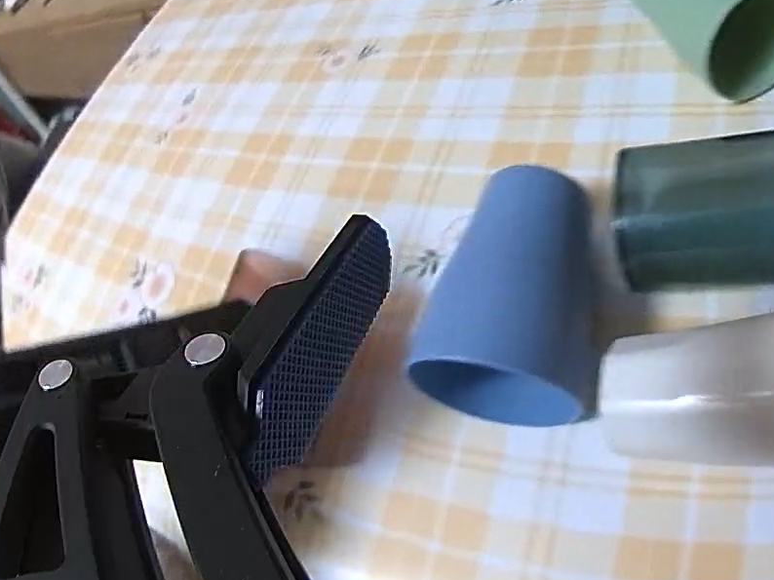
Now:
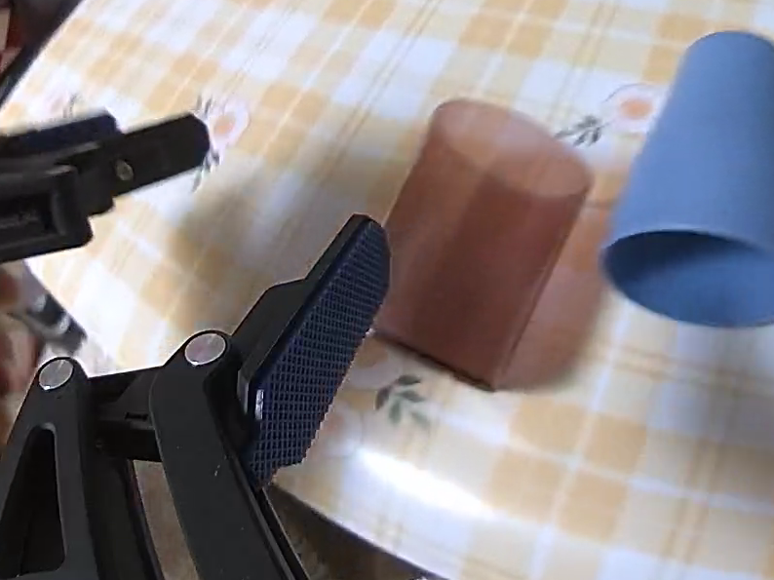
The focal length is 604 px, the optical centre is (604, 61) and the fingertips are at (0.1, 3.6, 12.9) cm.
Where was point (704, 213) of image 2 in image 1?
[470, 345]
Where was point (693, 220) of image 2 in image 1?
[460, 352]
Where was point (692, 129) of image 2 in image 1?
[471, 266]
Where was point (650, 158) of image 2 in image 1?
[440, 296]
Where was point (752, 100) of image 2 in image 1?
[524, 233]
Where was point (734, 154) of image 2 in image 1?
[493, 290]
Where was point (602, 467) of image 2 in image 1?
[456, 549]
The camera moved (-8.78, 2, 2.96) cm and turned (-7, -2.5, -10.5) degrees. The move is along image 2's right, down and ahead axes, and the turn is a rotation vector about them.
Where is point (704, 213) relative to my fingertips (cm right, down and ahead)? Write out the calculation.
Match in image 1: (470, 345)
Lens distortion: too large to triangulate
Depth ≈ 17.4 cm
Right of the camera ≈ 3.0 cm
Down from the camera ≈ 4.5 cm
From the fingertips = (right, down, depth) - fingertips = (3.0, 4.5, 17.4) - (0.1, 3.6, 12.9) = (2.9, 0.9, 4.5) cm
Between the fingers? no
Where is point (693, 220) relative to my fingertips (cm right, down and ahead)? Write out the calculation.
Match in image 1: (460, 352)
Lens distortion: too large to triangulate
Depth ≈ 17.3 cm
Right of the camera ≈ 2.6 cm
Down from the camera ≈ 4.7 cm
From the fingertips = (right, down, depth) - fingertips = (2.6, 4.7, 17.3) - (0.1, 3.6, 12.9) = (2.5, 1.1, 4.4) cm
Between the fingers? no
